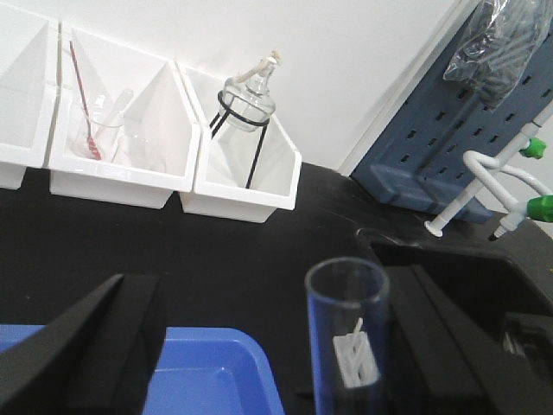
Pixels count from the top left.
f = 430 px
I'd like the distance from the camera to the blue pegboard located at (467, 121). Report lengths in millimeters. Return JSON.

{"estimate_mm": 911}

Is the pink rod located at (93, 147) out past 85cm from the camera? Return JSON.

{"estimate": false}

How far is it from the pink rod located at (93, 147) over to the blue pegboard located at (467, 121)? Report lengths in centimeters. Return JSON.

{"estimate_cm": 75}

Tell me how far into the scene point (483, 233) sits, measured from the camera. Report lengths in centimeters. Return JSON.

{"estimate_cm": 106}

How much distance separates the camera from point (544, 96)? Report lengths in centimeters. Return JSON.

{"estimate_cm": 94}

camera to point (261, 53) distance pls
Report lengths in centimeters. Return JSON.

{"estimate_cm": 68}

